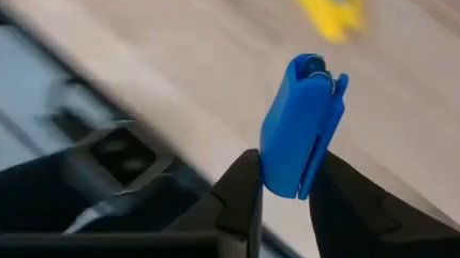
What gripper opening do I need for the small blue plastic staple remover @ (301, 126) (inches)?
0.7 in

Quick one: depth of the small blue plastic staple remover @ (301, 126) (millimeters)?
87 mm

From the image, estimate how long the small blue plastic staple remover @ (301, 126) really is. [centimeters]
3.7 cm

